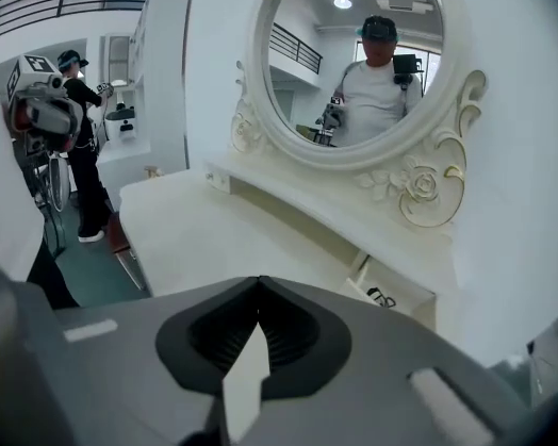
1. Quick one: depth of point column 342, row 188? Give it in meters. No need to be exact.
Point column 342, row 188 sits about 0.38 meters away.
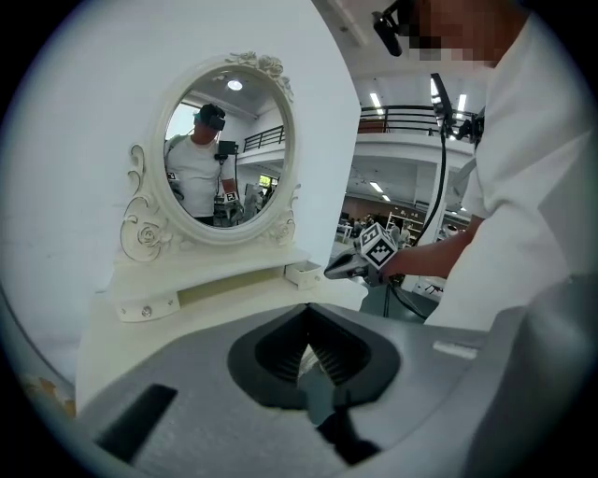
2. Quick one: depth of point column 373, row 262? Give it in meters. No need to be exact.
Point column 373, row 262 sits about 0.31 meters away.
